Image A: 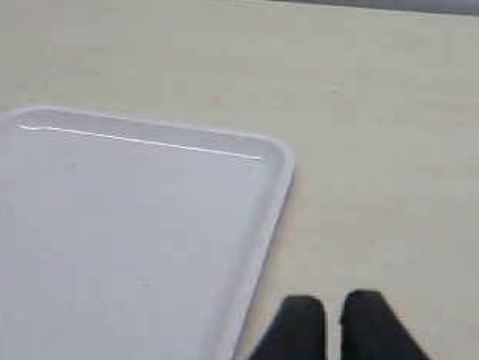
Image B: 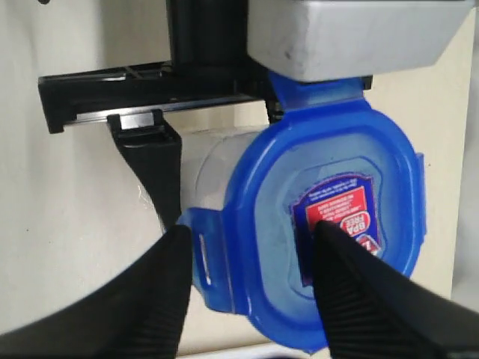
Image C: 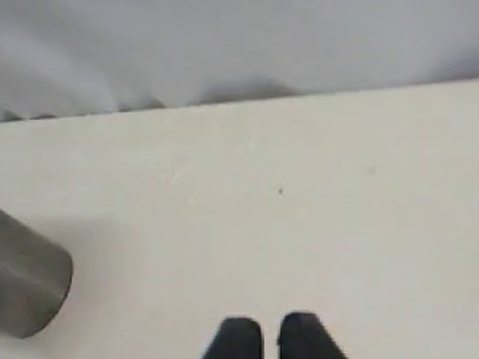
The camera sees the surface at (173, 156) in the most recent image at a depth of 44.0 centimetres.
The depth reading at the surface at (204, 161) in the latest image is 41.9 centimetres.
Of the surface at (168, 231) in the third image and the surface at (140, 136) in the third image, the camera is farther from the surface at (140, 136) in the third image.
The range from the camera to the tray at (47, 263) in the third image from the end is 40.4 centimetres.
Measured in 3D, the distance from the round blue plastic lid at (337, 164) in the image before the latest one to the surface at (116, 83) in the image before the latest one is 7.9 centimetres.
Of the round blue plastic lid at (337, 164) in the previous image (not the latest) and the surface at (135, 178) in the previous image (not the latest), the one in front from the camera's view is the round blue plastic lid at (337, 164) in the previous image (not the latest).
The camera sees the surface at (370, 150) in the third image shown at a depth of 34.3 centimetres.
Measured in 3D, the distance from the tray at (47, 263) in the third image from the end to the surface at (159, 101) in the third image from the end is 17.4 centimetres.
